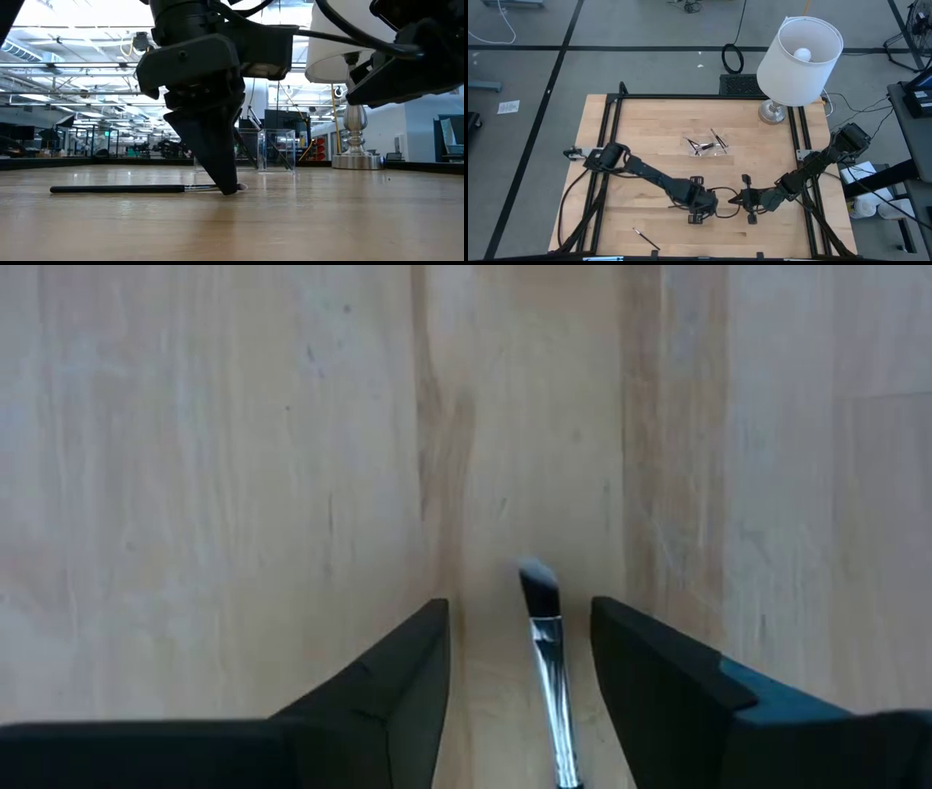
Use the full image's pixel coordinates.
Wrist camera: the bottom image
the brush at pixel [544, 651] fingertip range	11 millimetres
